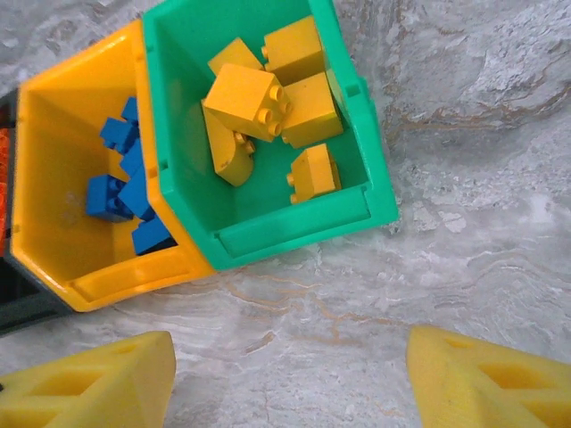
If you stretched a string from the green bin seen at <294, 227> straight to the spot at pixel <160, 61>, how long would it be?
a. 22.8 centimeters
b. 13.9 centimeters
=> b
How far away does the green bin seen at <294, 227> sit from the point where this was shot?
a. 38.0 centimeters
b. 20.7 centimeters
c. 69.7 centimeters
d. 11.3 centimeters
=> b
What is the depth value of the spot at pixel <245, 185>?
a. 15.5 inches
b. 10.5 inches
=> b
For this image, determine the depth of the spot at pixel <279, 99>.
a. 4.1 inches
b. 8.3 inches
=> b
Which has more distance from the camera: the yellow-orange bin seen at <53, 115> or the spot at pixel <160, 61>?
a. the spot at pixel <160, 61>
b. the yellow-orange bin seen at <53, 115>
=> b
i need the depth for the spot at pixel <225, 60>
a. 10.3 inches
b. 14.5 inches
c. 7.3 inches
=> a
